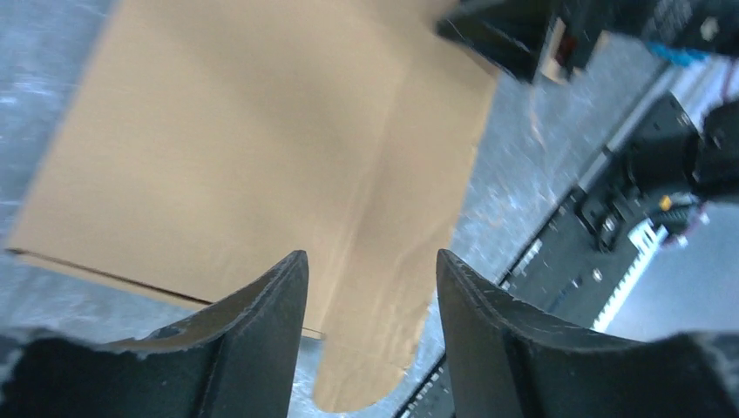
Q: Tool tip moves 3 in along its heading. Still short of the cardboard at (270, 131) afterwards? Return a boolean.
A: True
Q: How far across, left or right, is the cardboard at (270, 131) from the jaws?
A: 0.064 m left.
